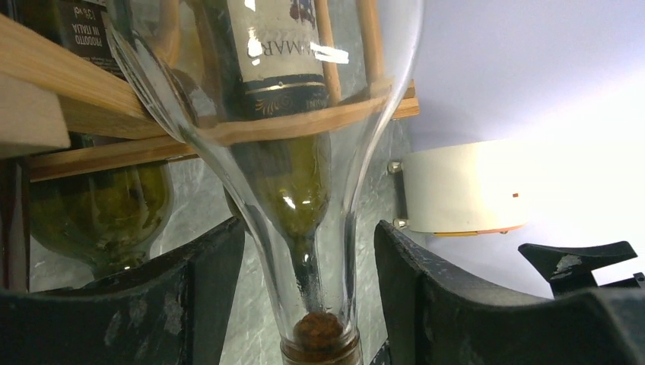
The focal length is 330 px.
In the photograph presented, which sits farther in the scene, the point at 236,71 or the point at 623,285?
the point at 623,285

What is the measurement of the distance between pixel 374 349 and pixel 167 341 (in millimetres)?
610

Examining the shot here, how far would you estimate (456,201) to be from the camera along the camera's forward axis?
618 mm

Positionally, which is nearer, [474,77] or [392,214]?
[392,214]

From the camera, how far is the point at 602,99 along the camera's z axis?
2.281 feet

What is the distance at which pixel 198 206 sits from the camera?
32.7 centimetres

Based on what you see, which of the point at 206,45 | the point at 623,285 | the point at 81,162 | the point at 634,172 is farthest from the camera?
the point at 634,172

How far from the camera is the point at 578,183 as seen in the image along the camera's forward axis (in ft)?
2.45

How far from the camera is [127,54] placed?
3.04 inches

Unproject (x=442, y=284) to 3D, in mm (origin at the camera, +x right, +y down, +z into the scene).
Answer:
(28, 23, 75)

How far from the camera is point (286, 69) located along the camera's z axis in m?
0.08

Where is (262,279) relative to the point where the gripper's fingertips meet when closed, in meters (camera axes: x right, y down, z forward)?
(-0.064, 0.096, 0.241)

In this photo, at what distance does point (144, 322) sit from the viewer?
67mm

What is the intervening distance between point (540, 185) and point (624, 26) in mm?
355

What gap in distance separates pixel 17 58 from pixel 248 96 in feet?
0.14

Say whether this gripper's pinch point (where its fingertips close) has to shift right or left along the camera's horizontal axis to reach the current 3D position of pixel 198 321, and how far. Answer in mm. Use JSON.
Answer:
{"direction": "left", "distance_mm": 30}

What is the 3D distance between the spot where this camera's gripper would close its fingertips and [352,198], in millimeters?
50

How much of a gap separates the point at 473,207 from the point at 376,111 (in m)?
0.58

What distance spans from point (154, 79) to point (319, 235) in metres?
0.06

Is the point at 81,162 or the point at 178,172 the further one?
the point at 178,172

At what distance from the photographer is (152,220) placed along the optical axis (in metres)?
0.19

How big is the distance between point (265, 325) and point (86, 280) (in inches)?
8.13

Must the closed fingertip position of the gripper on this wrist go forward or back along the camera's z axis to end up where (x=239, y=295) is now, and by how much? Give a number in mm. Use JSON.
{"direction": "forward", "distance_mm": 211}

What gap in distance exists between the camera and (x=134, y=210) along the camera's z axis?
17.9cm

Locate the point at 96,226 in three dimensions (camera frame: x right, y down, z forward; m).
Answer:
(-0.115, 0.022, 0.165)

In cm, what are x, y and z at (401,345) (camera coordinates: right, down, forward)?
(2.3, 4.7, 9.5)

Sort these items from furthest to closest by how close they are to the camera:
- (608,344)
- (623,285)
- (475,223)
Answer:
(475,223), (623,285), (608,344)
